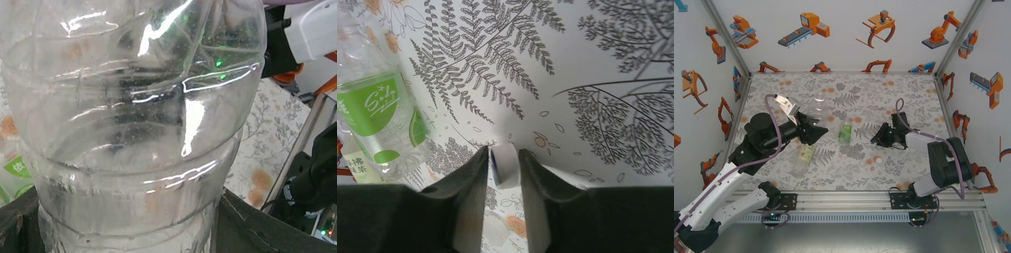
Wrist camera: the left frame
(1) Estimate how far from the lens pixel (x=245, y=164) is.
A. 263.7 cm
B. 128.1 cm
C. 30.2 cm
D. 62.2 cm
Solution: D
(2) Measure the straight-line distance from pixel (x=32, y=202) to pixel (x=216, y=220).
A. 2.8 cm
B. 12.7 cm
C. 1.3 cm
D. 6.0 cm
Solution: D
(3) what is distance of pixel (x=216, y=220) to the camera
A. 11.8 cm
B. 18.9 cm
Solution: A
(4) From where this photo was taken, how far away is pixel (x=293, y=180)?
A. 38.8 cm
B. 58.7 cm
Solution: B
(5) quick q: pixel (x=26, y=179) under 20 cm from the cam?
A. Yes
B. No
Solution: B
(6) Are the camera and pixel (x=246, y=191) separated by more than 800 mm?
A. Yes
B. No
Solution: B
